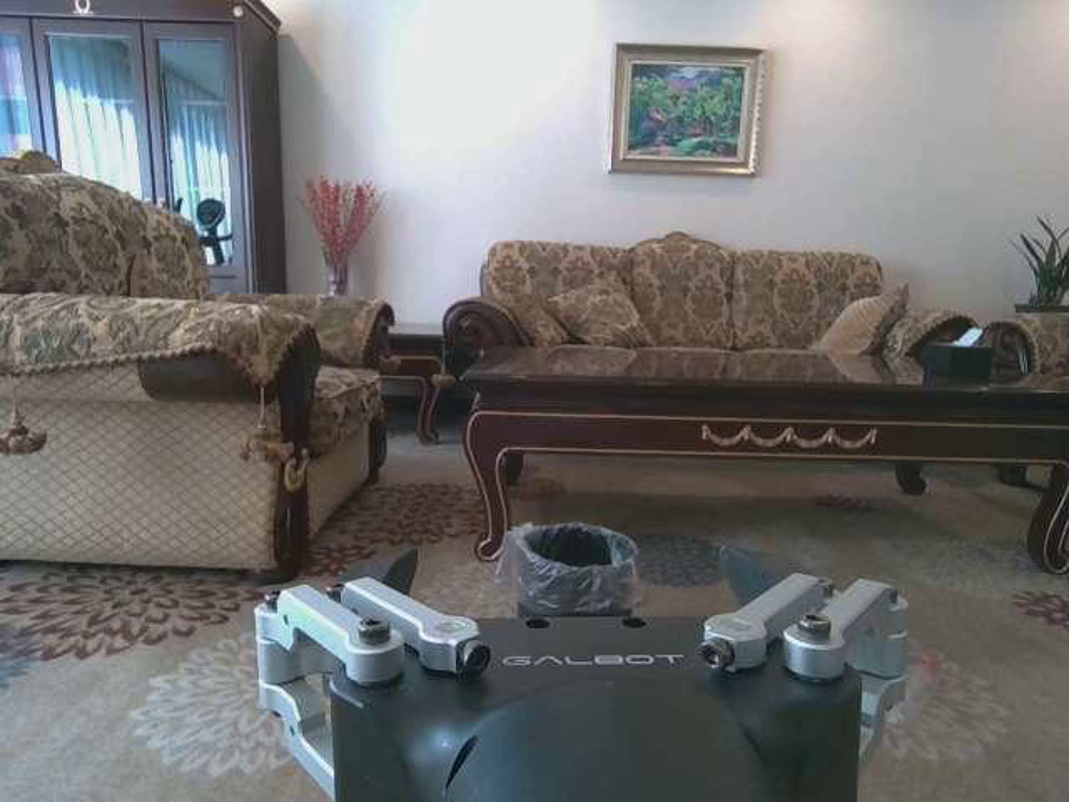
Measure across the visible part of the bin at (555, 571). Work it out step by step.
Physical size ≈ 25.0 cm
Endpoints: (498, 574), (637, 567)
Size in pixels = √((637 - 498)² + (574 - 567)²) = 139 px
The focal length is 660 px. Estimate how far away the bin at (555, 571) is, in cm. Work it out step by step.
Depth = focal length × physical size / size in pixels = 660 × 25.0 / 139 = 118.7 cm
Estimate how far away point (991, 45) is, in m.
3.458
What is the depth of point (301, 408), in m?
1.605
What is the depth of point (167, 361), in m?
1.325
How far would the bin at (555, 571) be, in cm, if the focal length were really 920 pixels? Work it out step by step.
Depth = focal length × physical size / size in pixels = 920 × 25.0 / 139 = 165.5 cm
